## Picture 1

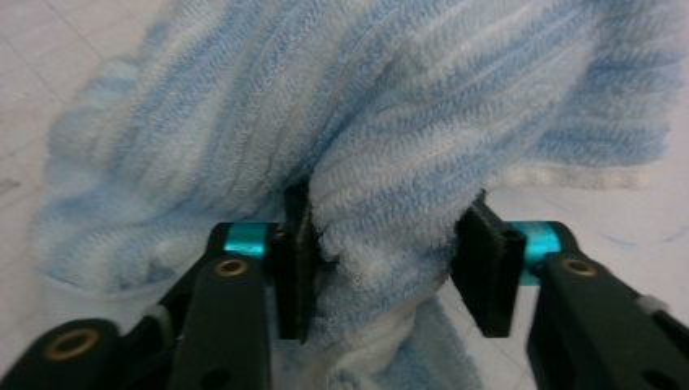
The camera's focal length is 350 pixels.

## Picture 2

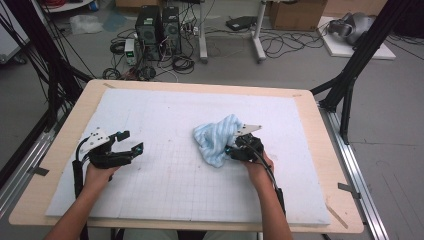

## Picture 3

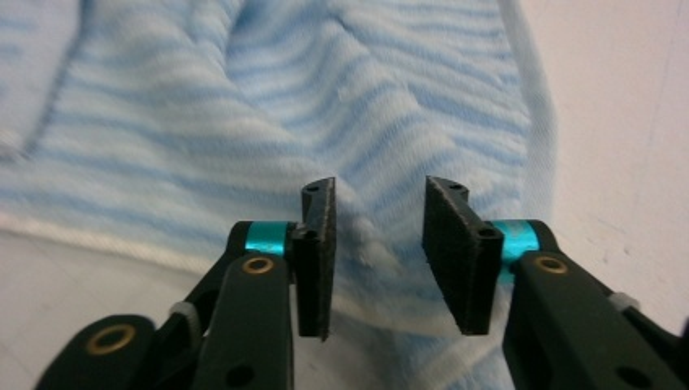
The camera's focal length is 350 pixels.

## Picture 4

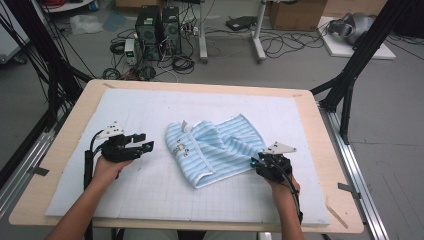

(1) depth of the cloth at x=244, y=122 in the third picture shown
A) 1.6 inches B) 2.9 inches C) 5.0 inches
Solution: C
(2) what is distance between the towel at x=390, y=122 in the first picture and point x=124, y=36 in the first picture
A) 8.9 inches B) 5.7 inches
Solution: B
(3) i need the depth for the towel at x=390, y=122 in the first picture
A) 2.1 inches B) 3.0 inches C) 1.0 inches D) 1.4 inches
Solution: B
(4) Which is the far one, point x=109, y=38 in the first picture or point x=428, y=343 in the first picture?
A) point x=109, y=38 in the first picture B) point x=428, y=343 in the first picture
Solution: A
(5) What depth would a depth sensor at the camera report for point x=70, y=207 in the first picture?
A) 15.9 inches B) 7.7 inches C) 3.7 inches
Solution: C
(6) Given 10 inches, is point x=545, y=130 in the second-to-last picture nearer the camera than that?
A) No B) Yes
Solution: B
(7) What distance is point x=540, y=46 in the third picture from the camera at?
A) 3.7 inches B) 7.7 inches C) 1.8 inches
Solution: B
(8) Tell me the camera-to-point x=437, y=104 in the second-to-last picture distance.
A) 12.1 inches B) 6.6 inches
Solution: B
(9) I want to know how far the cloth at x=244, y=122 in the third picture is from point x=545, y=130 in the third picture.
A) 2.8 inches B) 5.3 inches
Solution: B
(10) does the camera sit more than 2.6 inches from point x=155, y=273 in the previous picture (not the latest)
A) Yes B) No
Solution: A
